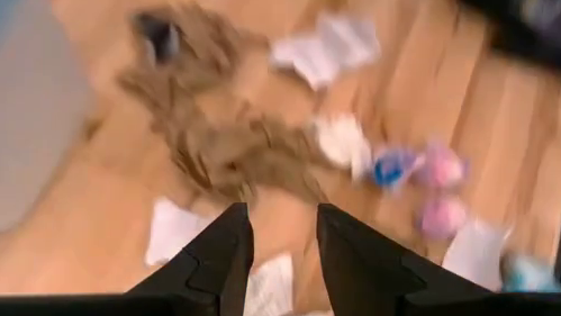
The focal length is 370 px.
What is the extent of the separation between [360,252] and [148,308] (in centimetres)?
5.0

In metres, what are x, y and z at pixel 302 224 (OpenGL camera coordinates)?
(0.022, -0.068, -0.377)

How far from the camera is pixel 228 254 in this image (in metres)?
0.071

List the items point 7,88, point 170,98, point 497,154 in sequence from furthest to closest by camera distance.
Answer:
point 497,154 → point 170,98 → point 7,88

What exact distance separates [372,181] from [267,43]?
0.204 metres

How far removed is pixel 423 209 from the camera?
15.68 inches

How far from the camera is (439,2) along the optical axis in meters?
0.504

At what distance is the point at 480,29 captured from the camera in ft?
1.638

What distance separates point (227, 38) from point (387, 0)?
0.778ft

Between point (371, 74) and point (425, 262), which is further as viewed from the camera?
point (371, 74)

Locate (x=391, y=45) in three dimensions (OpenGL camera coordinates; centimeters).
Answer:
(13.9, 14.1, -46.8)

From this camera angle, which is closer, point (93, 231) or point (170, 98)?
point (93, 231)

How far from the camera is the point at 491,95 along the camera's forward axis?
0.466 metres

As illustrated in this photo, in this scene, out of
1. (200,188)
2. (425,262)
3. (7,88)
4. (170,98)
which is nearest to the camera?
(425,262)

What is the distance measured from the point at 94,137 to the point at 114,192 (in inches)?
2.56

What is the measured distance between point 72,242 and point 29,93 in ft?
0.479

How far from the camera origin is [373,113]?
43.2cm

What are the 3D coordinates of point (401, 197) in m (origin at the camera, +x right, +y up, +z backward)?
(0.130, -0.042, -0.403)

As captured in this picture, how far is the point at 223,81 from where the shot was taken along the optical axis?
41.5 cm

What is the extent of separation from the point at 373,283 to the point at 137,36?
1.413 feet

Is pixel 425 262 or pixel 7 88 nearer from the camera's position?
pixel 425 262

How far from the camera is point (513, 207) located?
419 mm

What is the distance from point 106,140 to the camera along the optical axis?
1.223 ft
